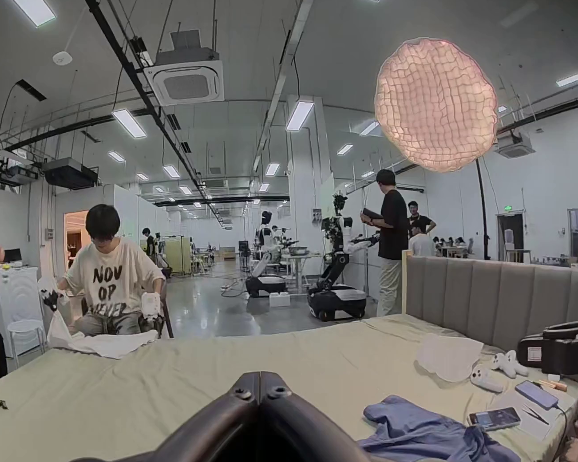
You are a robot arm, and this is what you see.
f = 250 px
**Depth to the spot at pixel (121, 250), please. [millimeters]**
Roughly 1318 millimeters.

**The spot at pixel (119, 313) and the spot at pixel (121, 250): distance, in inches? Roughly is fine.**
approx 16 inches

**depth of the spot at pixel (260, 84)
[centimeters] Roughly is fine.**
Approximately 576 centimeters.

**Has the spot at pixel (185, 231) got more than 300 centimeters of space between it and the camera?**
Yes

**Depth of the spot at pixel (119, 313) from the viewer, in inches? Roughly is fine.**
48 inches, roughly.

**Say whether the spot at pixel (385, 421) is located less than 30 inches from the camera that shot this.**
Yes

